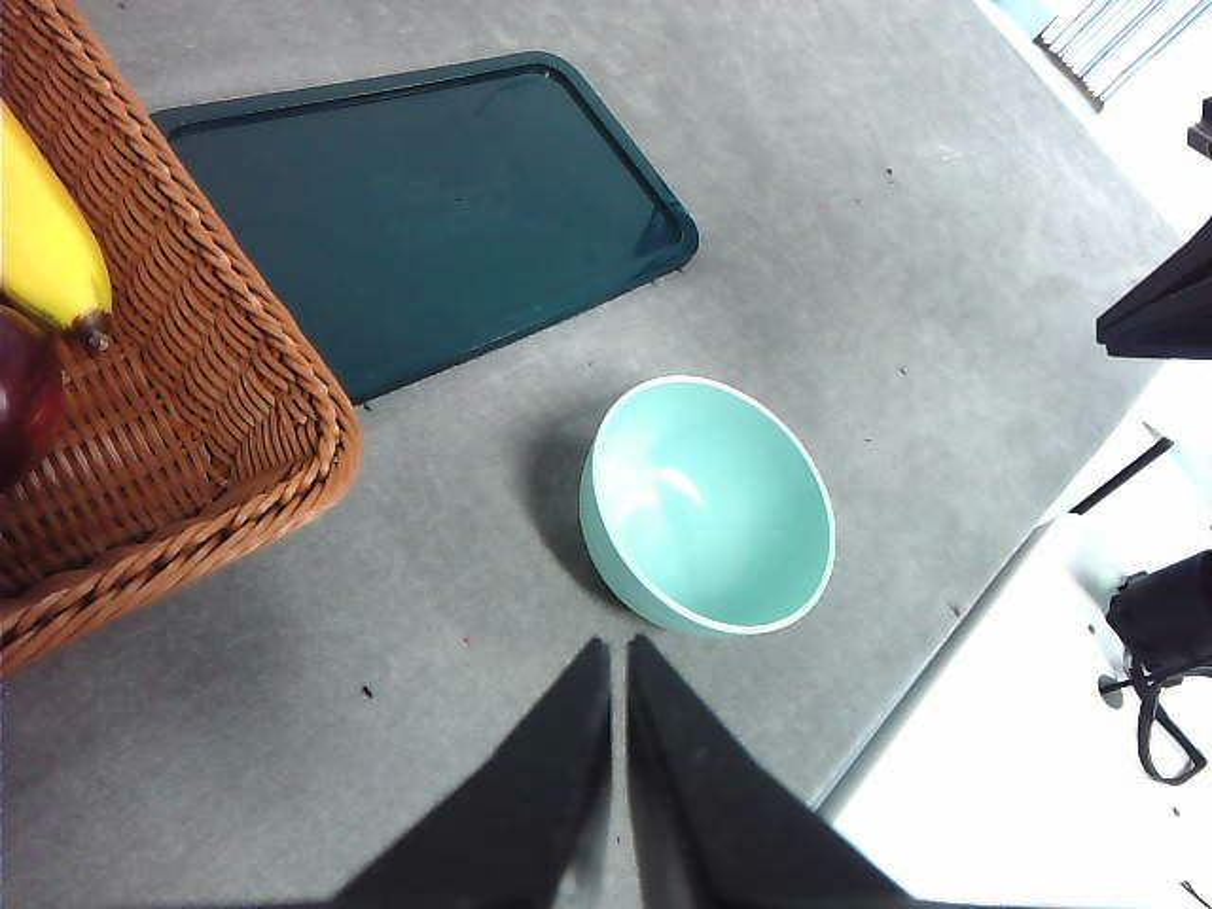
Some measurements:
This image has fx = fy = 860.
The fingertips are 22 cm off the table.
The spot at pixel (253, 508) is 6 cm above the table.
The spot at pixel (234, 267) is 6 cm above the table.
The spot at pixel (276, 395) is 5 cm above the table.
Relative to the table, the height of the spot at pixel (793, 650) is 0 cm.
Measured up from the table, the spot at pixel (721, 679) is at 0 cm.
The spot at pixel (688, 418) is 3 cm above the table.
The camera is 33 cm above the table.
